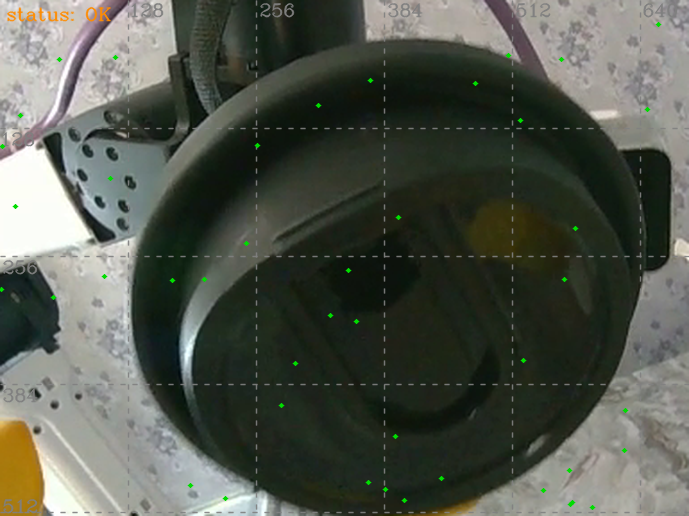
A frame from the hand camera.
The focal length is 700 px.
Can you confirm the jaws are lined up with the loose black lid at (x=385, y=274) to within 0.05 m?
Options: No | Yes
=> Yes
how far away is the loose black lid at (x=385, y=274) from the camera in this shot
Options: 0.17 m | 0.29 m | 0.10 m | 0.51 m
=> 0.10 m
